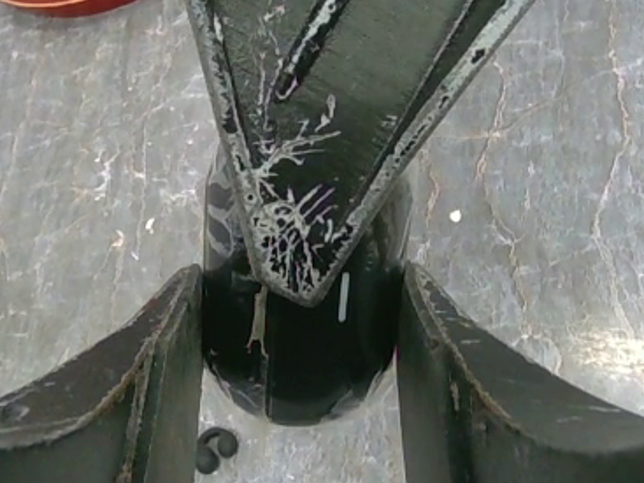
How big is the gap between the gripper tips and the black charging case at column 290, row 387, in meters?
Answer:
0.026
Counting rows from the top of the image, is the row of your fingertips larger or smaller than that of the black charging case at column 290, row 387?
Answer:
smaller
